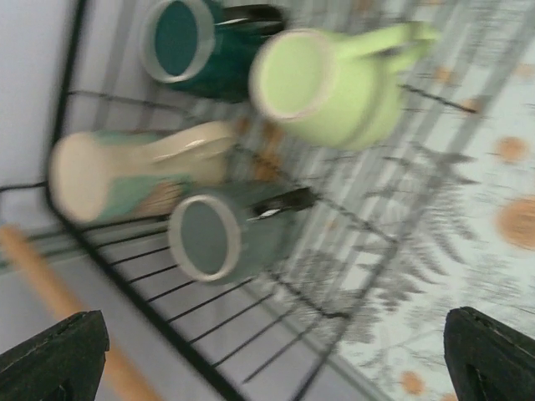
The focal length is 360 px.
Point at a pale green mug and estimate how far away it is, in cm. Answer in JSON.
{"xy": [325, 91], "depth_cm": 21.6}
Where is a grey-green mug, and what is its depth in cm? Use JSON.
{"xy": [234, 221], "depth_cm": 28.0}
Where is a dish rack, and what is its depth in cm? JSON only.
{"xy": [315, 167], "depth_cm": 36.0}
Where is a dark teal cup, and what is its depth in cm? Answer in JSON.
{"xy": [204, 38], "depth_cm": 28.4}
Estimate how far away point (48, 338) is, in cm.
7.5
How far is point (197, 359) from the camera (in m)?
0.26
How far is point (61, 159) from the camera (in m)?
0.30
